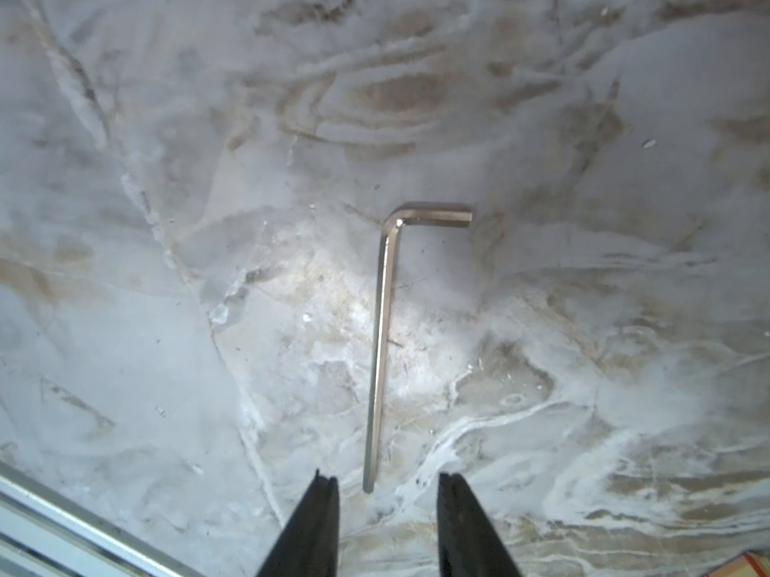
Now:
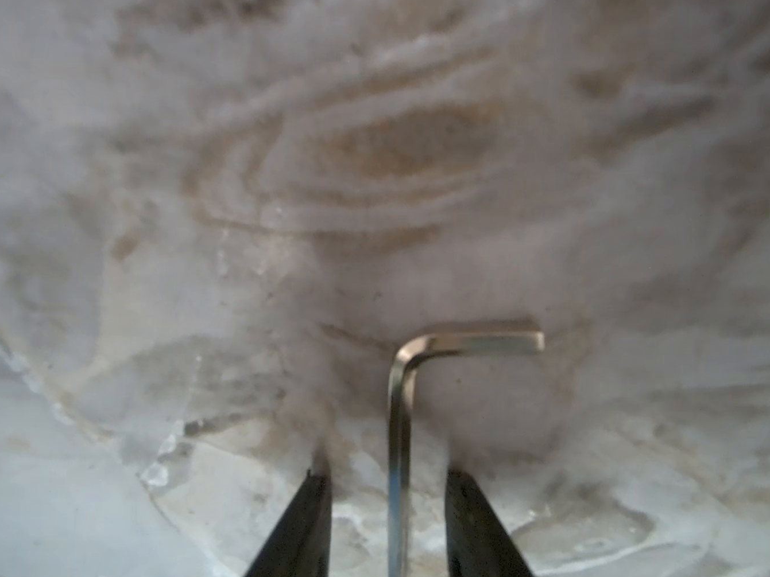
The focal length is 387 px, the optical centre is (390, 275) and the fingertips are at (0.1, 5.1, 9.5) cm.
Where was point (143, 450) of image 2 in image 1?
[216, 292]
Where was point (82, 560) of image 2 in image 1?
[150, 390]
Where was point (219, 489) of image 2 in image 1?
[260, 329]
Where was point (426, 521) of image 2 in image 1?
[398, 369]
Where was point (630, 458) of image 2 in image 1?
[533, 322]
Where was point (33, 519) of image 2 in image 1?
[126, 348]
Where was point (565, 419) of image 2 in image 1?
[489, 286]
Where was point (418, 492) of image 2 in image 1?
[393, 341]
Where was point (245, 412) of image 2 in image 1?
[287, 265]
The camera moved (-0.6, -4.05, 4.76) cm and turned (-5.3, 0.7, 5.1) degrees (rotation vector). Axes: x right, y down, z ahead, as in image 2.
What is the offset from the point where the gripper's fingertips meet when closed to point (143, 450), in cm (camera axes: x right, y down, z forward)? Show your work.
In image 1: (216, 292)
Lens distortion: small
Without the rotation = (216, 292) rotated by (5.3, -0.7, -5.1) degrees = (211, 272)
Disparity in y = 272 - 450 = -178 px
Pixels from centre = 272 - 275 = -3 px
Depth = (focal length * move down - pixels from centre * move ahead) / disparity = (387 * (-4.05) - (-3) * 4.76) / (-178) = (-1567.35 - (-14.28)) / (-178) = -1553.07 / (-178) = 8.7 cm
Right of the camera ~ -5.6 cm
Down from the camera ~ 3.7 cm
From the fingertips = (right, down, depth) - fingertips = (-5.6, 3.7, 8.7) - (0.1, 5.1, 9.5) = (-5.7, -1.4, -0.8) cm
Between the fingers? no
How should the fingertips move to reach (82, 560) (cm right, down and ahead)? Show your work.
In image 1: (150, 390)
Lens distortion: small
Without the rotation = (150, 390) rotated by (5.3, -0.7, -5.1) degrees = (159, 373)
Disparity in y = 373 - 560 = -187 px
Pixels from centre = 373 - 275 = 98 px
Depth = (focal length * move down - pixels from centre * move ahead) / disparity = (387 * (-4.05) - 98 * 4.76) / (-187) = (-1567.35 - 466.48) / (-187) = -2033.83 / (-187) = 10.9 cm
Right of the camera ~ -8.7 cm
Down from the camera ~ 7.5 cm
From the fingertips = (right, down, depth) - fingertips = (-8.7, 7.5, 10.9) - (0.1, 5.1, 9.5) = (-8.8, 2.4, 1.4) cm
Between the fingers? no
